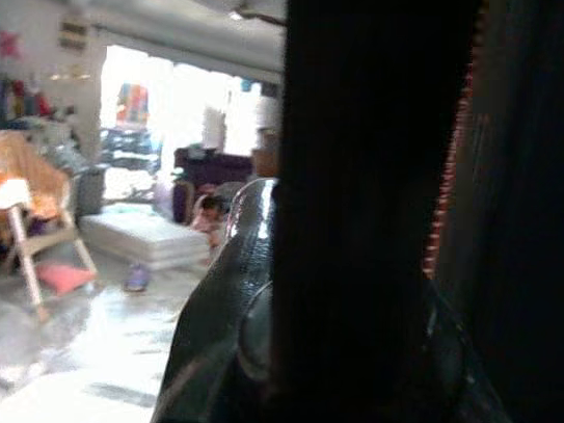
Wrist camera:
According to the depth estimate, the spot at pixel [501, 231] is 0.77 m from the camera.
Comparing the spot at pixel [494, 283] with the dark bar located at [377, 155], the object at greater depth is the spot at pixel [494, 283].
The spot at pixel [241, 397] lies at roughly 0.06 m from the camera.
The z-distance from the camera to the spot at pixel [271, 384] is 0.06 m.
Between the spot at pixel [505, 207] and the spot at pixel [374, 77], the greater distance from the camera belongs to the spot at pixel [505, 207].
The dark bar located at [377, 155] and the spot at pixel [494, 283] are 0.85 m apart.
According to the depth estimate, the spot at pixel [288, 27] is 0.05 m from the camera.
